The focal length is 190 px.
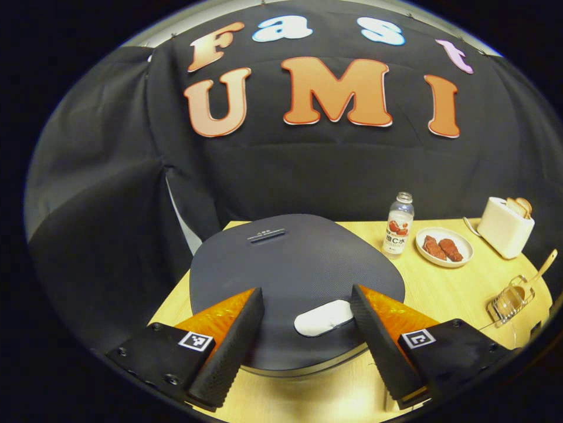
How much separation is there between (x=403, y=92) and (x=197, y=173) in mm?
894

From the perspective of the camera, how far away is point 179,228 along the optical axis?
0.90 meters

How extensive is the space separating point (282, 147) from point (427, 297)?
2.026ft

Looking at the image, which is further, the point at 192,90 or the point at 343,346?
the point at 192,90

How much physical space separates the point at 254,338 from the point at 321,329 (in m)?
0.05

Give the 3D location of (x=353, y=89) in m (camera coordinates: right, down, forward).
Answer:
(0.206, -0.427, 0.428)

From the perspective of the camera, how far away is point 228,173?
27.49 inches

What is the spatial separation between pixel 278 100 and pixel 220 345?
65.3cm

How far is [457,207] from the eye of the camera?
0.50 meters

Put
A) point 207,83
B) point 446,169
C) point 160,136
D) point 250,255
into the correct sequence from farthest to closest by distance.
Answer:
point 160,136, point 207,83, point 446,169, point 250,255

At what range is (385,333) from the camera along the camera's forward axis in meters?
0.07

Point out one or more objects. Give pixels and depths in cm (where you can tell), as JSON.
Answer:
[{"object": "drink bottle", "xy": [398, 223], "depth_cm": 35.4}, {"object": "dark grey rice cooker", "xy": [284, 264], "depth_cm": 18.4}, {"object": "white toaster", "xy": [505, 226]}, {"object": "wooden table", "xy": [448, 294], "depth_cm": 22.9}]

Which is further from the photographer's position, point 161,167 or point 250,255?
point 161,167

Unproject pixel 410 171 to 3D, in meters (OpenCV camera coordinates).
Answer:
(0.429, -0.156, 0.510)

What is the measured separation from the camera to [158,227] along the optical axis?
756mm

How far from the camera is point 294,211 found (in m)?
0.70

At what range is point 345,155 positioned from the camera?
54.9 centimetres

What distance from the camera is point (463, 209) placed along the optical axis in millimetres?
493
